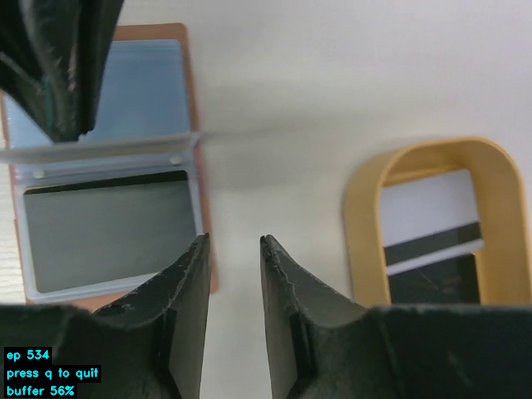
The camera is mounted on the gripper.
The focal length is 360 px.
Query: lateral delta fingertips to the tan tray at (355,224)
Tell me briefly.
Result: That's 7.3 cm right.
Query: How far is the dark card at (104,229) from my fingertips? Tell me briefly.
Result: 8.1 cm away.
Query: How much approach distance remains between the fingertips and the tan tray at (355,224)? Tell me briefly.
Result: Something like 4.5 cm.
